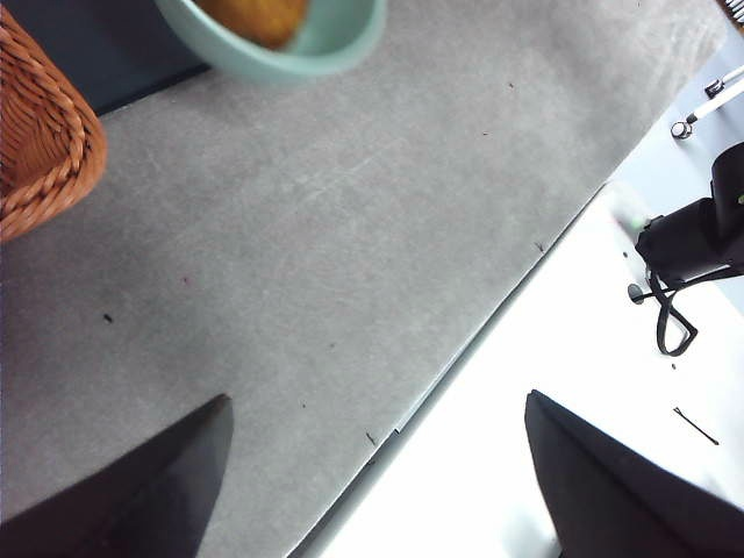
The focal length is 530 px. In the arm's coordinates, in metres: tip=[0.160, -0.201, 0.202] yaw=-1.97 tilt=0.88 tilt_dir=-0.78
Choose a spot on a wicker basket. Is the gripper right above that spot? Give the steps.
Wicker basket: at (52, 140)
Where the gripper would land: (237, 475)
Error right in the image ~ -0.108 m
Error up in the image ~ 0.132 m
Image right, in the arm's axes = (cos(yaw), sin(yaw)) = (cos(-1.97), sin(-1.97)) = (-0.389, -0.921)
Image up, in the arm's axes = (-sin(yaw), cos(yaw)) = (0.921, -0.389)
Move = error right * image right + error up * image up = -0.108 * (-0.389, -0.921) + 0.132 * (0.921, -0.389) = (0.164, 0.048) m
New position = tip + move = (0.160, -0.201) + (0.164, 0.048) = (0.324, -0.153) m
Distance to move = sqrt(0.164**2 + 0.048**2) = 0.171 m
Lined up (within 0.02 m)? 0.171 >= 0.02, so no
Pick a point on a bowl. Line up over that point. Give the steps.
Bowl: at (340, 31)
Where the gripper would land: (237, 475)
Error right in the image ~ 0.030 m
Error up in the image ~ 0.289 m
Image right, in the arm's axes = (cos(yaw), sin(yaw)) = (cos(-1.97), sin(-1.97)) = (-0.389, -0.921)
Image up, in the arm's axes = (-sin(yaw), cos(yaw)) = (0.921, -0.389)
Move = error right * image right + error up * image up = 0.030 * (-0.389, -0.921) + 0.289 * (0.921, -0.389) = (0.254, -0.140) m
New position = tip + move = (0.160, -0.201) + (0.254, -0.140) = (0.414, -0.341) m
Distance to move = sqrt(0.254**2 + (-0.140)**2) = 0.290 m
Lined up to begin with (within 0.02 m)? 0.290 >= 0.02, so no
